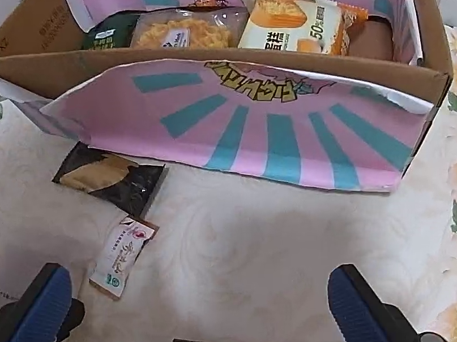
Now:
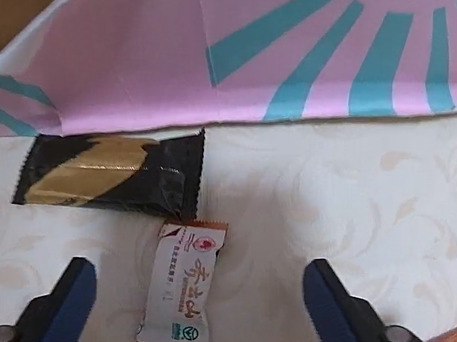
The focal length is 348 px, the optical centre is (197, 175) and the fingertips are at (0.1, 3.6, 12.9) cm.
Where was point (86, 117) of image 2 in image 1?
[104, 139]
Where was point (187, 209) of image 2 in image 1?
[140, 211]
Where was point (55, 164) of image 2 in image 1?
[80, 164]
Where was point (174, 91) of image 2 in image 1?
[152, 137]
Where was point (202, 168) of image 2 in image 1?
[160, 188]
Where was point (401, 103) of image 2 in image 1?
[309, 176]
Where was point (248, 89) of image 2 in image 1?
[196, 145]
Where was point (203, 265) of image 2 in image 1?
[132, 245]
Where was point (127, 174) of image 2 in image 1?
[115, 182]
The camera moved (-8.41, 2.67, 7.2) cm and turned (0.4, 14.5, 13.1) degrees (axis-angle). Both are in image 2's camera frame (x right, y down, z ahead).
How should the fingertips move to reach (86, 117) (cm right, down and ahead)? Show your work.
Match in image 1: (104, 139)
Lens distortion: small
Corrected for the turn = (104, 139) rotated by (-0.4, -14.5, -13.1) degrees = (-5, 173)
Parallax in x = -5 - 86 = -91 px
Pixels from centre = -5 - 197 = -202 px
Depth = (focal length × move right - pixels from centre × move ahead) / parallax = (348 × (-8.41) - (-202) × 7.2) / (-91) = (-2926.68 - (-1454.4)) / (-91) = -1472.28 / (-91) = 16.2 cm
Right of the camera ≈ -5.4 cm
Down from the camera ≈ -2.9 cm
Offset = (right, down, depth) - fingertips = (-5.4, -2.9, 16.2) - (0.1, 3.6, 12.9) = (-5.5, -6.5, 3.3) cm
Between the fingers? no
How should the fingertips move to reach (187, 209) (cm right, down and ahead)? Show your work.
Match in image 1: (140, 211)
Lens distortion: small
Corrected for the turn = (140, 211) rotated by (-0.4, -14.5, -13.1) degrees = (55, 240)
Parallax in x = 55 - 187 = -132 px
Pixels from centre = 55 - 197 = -142 px
Depth = (focal length × move right - pixels from centre × move ahead) / parallax = (348 × (-8.41) - (-142) × 7.2) / (-132) = (-2926.68 - (-1022.4)) / (-132) = -1904.28 / (-132) = 14.4 cm
Right of the camera = (x - centre x) × depth / focal length = (187 - 197) × 14.4 / 348 = -0.4 cm
Down from the camera = (y - centre y) × depth / focal length = (209 - 175) × 14.4 / 348 = 1.4 cm
Offset = (right, down, depth) - fingertips = (-0.4, 1.4, 14.4) - (0.1, 3.6, 12.9) = (-0.5, -2.2, 1.5) cm
Between the fingers? no
